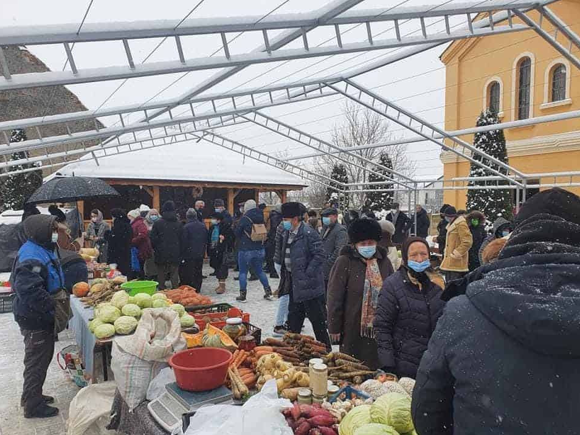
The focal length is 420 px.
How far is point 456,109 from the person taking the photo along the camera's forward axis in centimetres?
2035

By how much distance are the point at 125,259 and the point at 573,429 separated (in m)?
8.53

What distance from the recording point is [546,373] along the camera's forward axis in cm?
121

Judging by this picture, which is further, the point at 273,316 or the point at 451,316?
the point at 273,316

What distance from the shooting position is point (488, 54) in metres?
18.4

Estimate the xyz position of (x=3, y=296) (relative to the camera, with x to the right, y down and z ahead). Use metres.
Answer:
(-5.44, 1.51, 7.96)

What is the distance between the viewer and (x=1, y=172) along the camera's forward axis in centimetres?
1772

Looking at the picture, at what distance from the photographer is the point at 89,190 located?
8.11 meters

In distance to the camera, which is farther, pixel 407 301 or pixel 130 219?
pixel 130 219

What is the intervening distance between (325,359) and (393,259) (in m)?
3.58

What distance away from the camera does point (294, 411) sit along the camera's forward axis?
7.90 ft

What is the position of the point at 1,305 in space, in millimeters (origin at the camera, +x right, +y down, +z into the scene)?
(-5497, 1686, 7981)

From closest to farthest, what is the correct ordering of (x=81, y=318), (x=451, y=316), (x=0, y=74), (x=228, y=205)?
(x=451, y=316), (x=0, y=74), (x=81, y=318), (x=228, y=205)

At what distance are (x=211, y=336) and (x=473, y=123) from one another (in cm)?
1896

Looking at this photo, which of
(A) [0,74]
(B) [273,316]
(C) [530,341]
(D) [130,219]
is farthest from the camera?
(D) [130,219]

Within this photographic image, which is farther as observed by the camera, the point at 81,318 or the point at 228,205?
the point at 228,205

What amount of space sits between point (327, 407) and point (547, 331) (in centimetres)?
169

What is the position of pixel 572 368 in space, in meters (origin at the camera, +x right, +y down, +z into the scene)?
(0.81, 0.43, 1.20)

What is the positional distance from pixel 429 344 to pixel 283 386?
155 centimetres

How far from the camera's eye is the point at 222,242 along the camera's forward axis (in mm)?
9975

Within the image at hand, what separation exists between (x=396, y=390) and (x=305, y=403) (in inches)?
22.2

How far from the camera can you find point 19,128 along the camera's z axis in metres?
6.37

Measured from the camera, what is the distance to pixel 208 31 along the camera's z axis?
3751 mm
